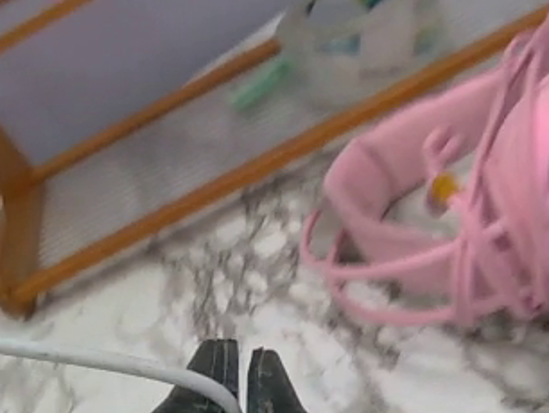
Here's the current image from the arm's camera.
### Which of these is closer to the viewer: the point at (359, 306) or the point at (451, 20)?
point at (359, 306)

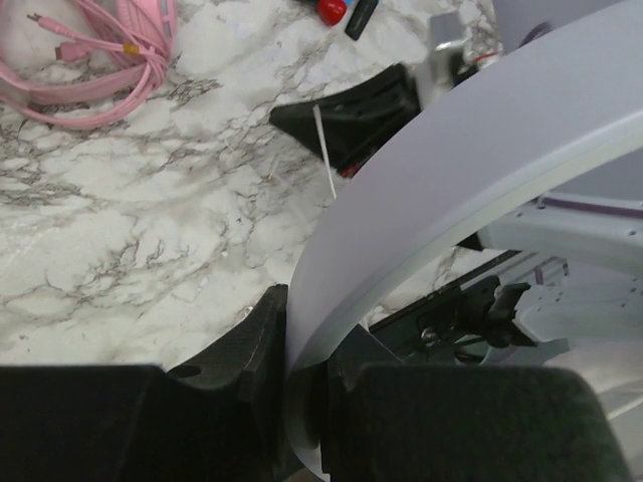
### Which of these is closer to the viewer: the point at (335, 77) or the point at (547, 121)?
point at (547, 121)

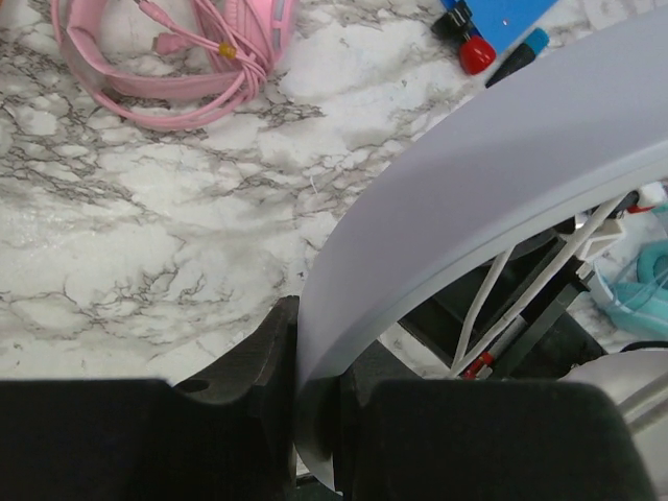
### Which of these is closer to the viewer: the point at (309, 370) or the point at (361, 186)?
point at (309, 370)

